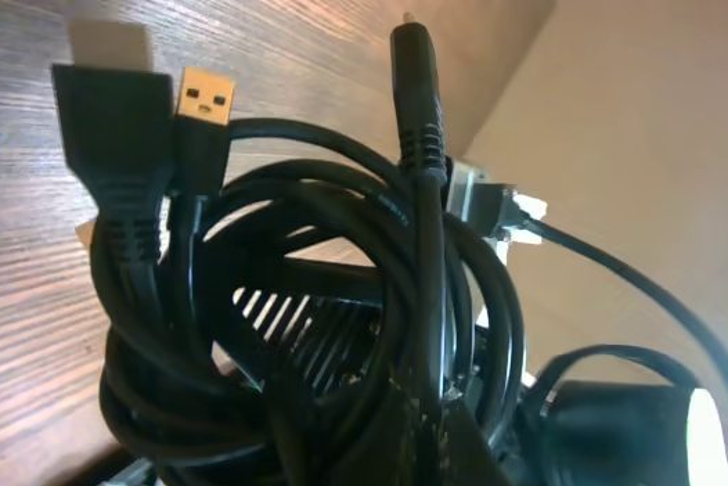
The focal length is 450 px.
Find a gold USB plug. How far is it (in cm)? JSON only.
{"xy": [208, 96], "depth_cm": 11.2}
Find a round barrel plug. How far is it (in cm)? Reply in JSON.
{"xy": [415, 69], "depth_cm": 11.1}
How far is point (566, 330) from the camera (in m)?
0.89
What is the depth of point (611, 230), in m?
0.82
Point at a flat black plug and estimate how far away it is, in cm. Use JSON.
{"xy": [108, 112], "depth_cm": 9.9}
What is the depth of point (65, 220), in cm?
18.6
